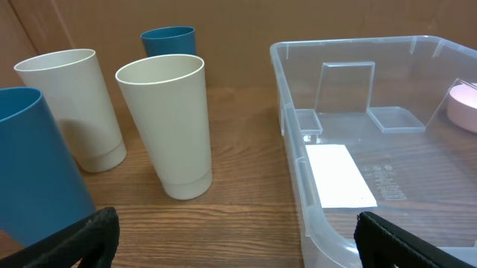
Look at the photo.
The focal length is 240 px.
Input: With the camera turning leftward, would whatever is at the centre of the current view leave the shot later or earlier than the container at (365, 86)?
Output: later
Input: For the longest reach from an image edge to the container at (365, 86), should the arm enter from the right or left edge?
Output: left
Input: If the gripper moves right in the camera's view, relative to the blue cup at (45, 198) is it heading away from it or toward it?
Output: away from it
Input: If this image were projected onto a see-through screen, is the blue cup on the right or left for viewers on the projector's side?
Output: left
